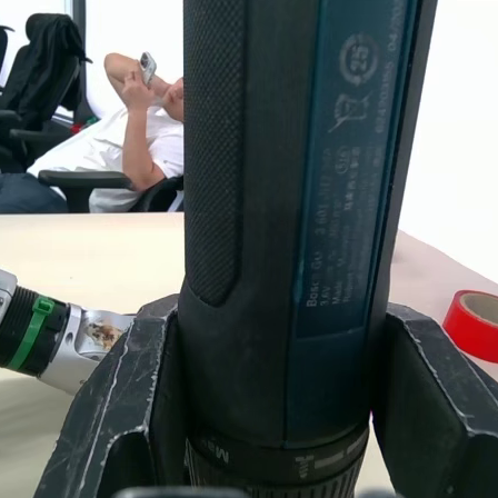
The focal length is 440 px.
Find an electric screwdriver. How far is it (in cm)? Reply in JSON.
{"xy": [301, 90], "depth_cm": 5.4}
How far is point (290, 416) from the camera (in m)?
0.071
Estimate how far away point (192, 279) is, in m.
0.070
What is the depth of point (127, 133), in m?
1.255
